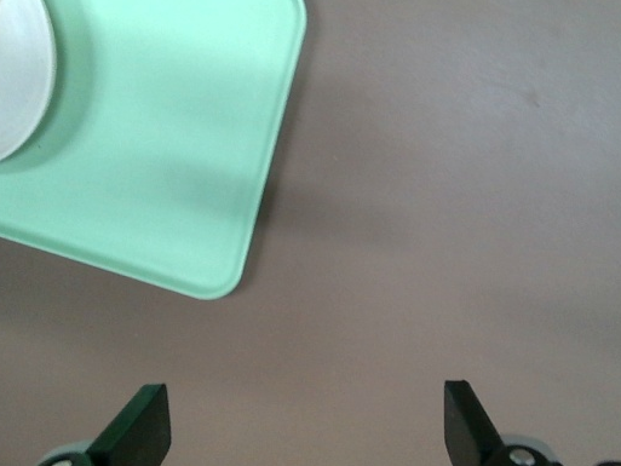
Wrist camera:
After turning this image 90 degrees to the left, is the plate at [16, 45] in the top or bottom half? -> bottom
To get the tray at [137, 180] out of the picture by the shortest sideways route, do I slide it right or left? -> left
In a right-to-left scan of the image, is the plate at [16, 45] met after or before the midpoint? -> after
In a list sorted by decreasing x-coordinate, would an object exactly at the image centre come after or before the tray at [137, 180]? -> before
